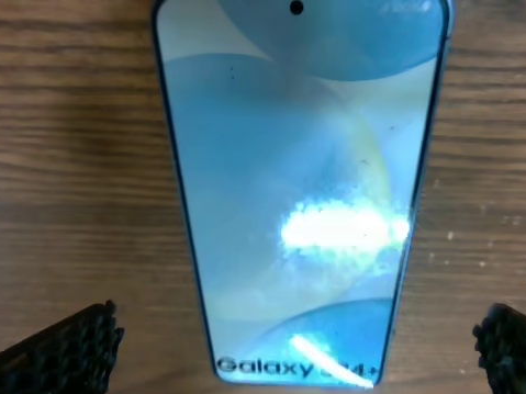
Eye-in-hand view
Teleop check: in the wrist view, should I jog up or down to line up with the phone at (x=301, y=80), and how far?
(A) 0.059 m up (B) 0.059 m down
(A) 0.059 m up
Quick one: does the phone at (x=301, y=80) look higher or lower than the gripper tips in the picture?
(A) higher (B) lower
(A) higher
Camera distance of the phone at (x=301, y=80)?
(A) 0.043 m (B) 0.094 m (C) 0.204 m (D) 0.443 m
(B) 0.094 m
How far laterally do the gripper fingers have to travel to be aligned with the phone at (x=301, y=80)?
0.005 m to the right.
